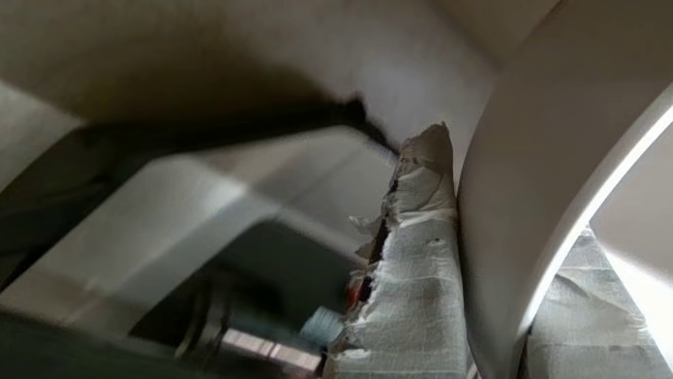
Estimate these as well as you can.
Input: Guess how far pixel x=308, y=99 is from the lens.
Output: 75.1 cm
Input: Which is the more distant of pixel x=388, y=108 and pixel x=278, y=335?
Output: pixel x=388, y=108
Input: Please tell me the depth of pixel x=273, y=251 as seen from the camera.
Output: 54.9 cm
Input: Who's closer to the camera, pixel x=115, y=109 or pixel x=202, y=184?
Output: pixel x=202, y=184
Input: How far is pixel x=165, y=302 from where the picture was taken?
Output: 52.9 cm
